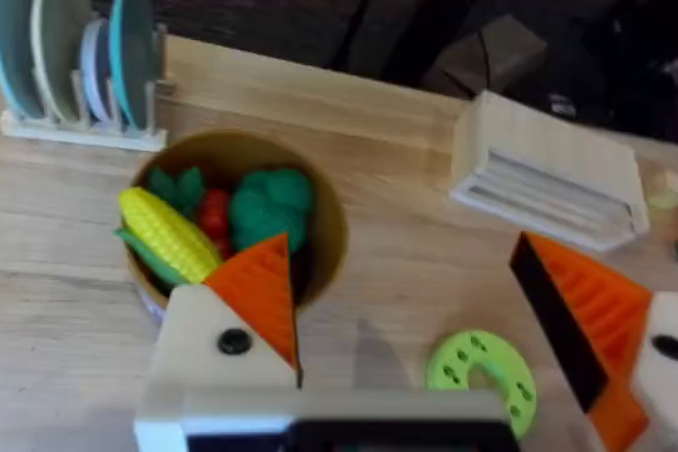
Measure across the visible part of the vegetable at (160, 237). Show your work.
Actual span ~ 3.1 cm
Opposite edges: (142, 256), (182, 216)
Apparent span = sqrt((182 - 142)**2 + (256 - 216)**2) = 57 px
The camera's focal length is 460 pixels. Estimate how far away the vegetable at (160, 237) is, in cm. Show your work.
Distance from the camera = focal length * actual span / apparent span = 460 * 3.1 / 57 = 25.0 cm
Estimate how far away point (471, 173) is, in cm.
43.1
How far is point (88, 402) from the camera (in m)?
0.30
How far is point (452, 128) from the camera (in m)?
0.51
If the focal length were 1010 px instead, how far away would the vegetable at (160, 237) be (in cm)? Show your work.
Distance from the camera = focal length * actual span / apparent span = 1010 * 3.1 / 57 = 54.9 cm
